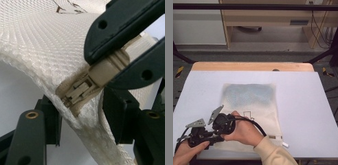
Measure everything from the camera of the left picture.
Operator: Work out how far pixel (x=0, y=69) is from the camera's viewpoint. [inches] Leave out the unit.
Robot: 4.4
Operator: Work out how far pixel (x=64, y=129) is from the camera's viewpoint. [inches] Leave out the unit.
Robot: 4.6
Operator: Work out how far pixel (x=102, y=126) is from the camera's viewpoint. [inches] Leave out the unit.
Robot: 3.2
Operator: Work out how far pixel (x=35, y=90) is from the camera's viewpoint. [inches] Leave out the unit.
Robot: 4.4
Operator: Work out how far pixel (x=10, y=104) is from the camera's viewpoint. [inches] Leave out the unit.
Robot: 4.1
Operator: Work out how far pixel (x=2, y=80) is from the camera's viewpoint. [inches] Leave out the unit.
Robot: 4.3
